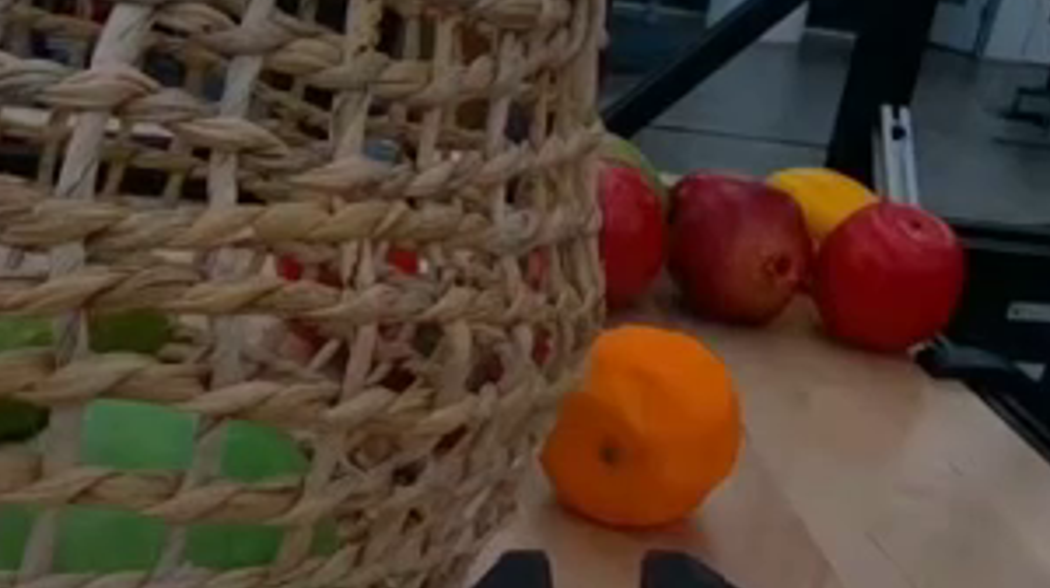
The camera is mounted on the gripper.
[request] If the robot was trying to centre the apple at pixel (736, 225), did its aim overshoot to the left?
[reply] yes
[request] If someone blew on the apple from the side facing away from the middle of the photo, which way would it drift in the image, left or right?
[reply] left
